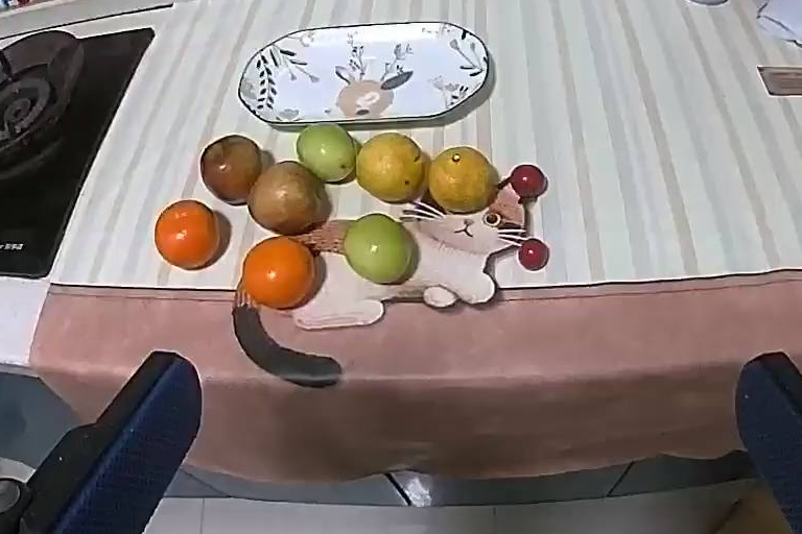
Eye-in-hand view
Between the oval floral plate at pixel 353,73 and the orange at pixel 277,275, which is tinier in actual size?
orange
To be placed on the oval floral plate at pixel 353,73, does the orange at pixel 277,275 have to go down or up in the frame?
up
